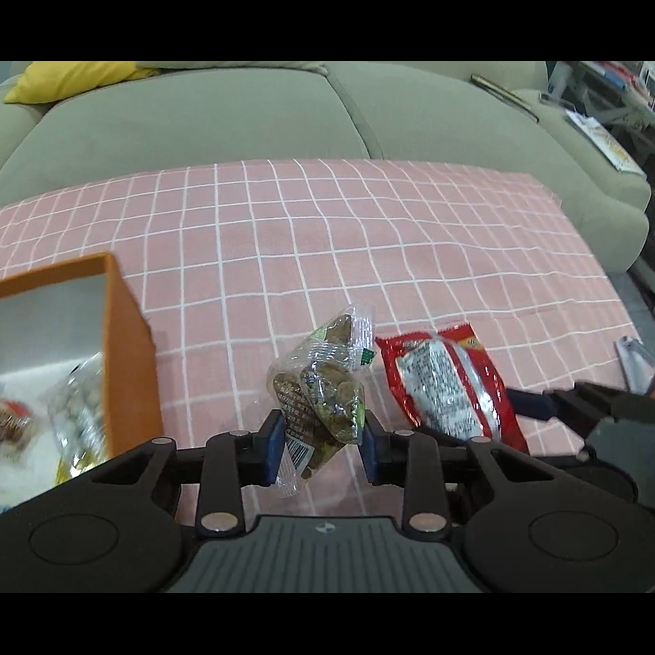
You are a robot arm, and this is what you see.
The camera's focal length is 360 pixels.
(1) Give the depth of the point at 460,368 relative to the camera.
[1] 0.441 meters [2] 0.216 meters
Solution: 2
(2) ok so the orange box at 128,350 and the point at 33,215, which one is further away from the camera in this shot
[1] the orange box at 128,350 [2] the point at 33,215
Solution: 2
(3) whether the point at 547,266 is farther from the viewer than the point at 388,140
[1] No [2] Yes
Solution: 1
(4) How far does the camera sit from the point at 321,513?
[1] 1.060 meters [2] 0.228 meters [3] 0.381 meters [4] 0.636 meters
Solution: 2
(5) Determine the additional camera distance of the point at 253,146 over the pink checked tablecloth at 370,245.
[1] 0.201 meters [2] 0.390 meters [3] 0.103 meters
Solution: 3
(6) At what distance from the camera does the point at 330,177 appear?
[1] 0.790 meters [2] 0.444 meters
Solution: 2
